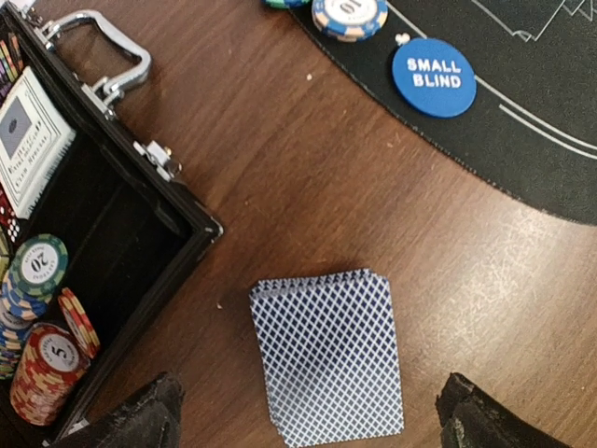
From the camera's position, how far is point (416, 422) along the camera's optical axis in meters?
0.154

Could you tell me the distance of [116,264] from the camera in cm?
15.2

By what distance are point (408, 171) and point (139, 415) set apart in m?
0.152

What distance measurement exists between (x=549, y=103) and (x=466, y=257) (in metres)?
0.117

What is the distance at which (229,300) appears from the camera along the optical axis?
0.157 m

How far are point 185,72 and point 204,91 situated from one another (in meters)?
0.020

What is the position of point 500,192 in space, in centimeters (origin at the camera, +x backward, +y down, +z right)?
(-15.1, -2.2, 10.7)

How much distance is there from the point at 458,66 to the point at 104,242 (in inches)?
8.65

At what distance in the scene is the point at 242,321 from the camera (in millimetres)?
157

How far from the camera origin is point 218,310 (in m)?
0.158

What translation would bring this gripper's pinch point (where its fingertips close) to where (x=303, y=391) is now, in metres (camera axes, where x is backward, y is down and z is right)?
(-0.043, 0.022, -0.003)

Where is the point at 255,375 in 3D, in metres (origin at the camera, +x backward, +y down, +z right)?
(-0.157, 0.077, -0.028)

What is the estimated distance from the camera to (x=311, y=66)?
154 mm

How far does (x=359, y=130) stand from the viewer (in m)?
0.153

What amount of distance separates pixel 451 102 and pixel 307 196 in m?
0.093

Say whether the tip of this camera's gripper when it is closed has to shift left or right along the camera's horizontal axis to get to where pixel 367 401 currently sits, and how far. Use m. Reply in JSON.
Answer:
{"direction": "right", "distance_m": 0.028}

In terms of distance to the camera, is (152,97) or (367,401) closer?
(367,401)

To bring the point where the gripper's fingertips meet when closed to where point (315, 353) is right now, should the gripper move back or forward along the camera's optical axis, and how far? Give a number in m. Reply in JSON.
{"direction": "forward", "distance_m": 0.043}

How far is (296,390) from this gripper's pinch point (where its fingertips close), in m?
0.049

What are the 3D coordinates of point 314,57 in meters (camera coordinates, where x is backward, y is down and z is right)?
(-0.154, -0.096, 0.004)

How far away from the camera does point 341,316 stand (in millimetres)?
136

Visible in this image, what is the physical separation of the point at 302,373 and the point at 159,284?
0.076 metres

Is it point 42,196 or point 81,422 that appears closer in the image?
point 42,196

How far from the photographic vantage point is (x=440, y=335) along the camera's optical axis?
153 millimetres
